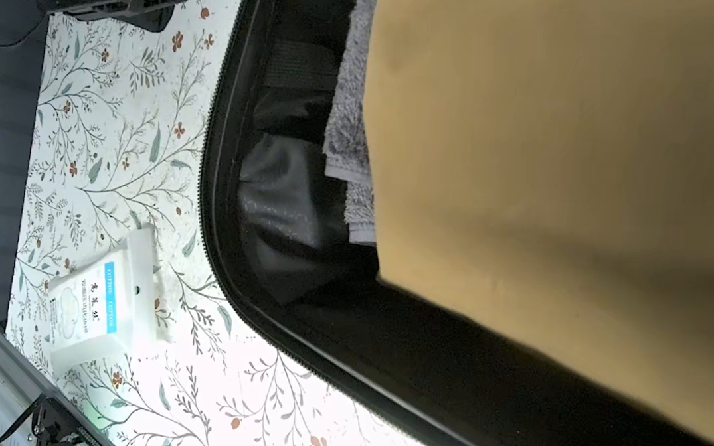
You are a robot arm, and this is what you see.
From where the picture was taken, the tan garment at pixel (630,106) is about 13.2 cm away.
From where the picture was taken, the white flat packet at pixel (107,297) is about 37.5 cm away.
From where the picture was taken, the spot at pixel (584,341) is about 15.6 cm away.
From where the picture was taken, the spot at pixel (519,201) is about 15.5 cm away.
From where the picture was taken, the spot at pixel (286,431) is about 30.4 cm away.
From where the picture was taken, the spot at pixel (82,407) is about 43.5 cm away.
